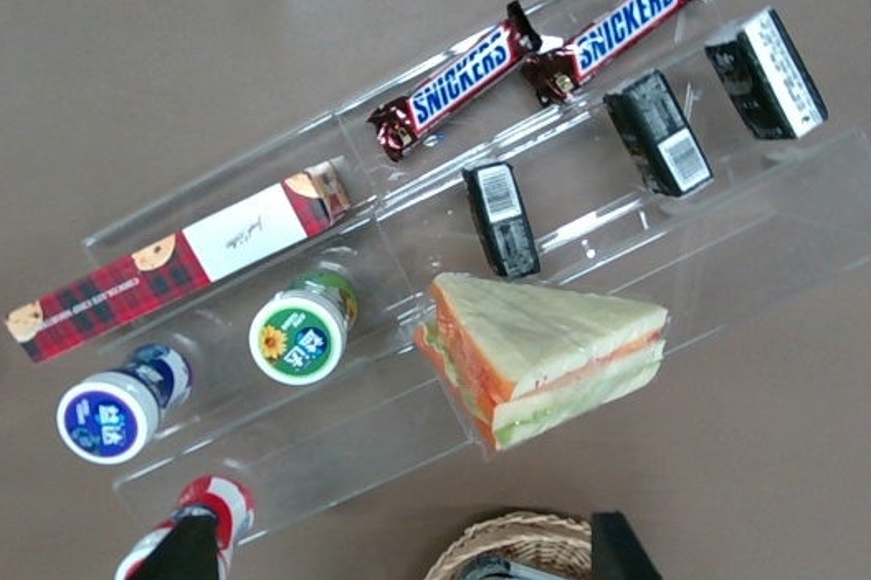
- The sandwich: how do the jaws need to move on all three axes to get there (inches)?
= right 1.8, up 0.3, forward 5.9
